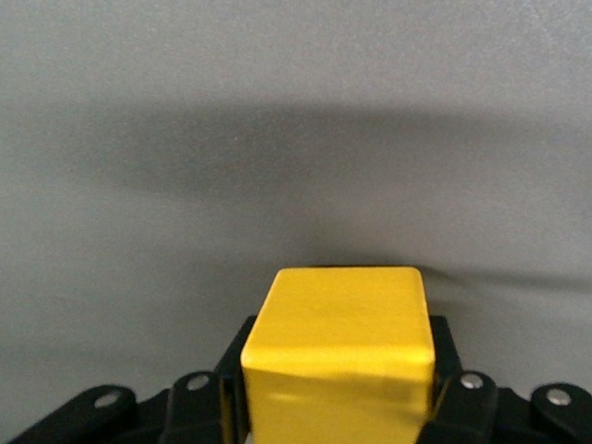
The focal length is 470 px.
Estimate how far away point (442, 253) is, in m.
0.16
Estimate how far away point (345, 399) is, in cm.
11.8
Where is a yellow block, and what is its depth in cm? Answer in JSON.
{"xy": [338, 354], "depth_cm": 11.7}
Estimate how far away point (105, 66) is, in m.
0.16
